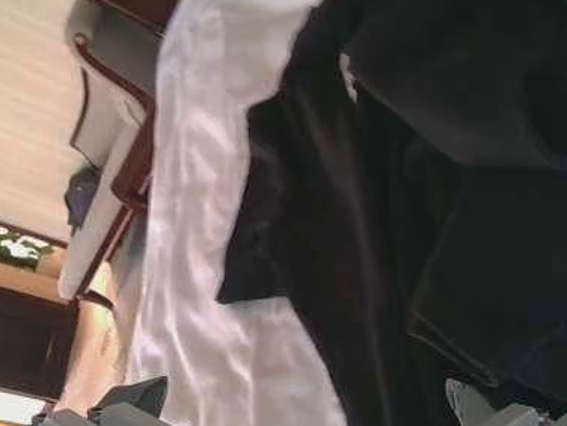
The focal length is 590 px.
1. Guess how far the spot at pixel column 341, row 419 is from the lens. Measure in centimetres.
about 39.8 cm
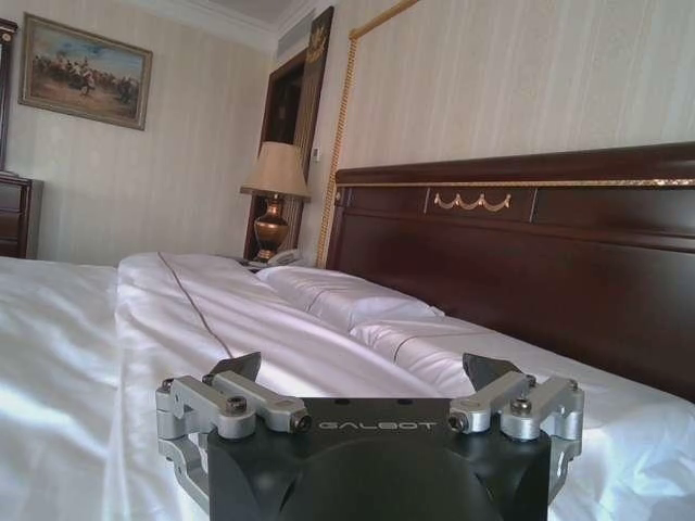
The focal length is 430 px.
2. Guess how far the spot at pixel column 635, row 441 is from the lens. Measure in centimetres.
about 63.8 cm
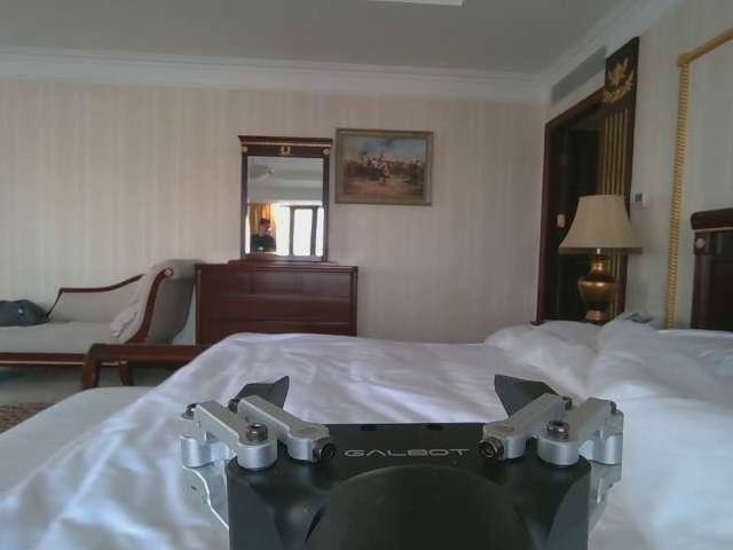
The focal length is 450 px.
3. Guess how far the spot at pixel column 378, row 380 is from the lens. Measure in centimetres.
about 115.0 cm
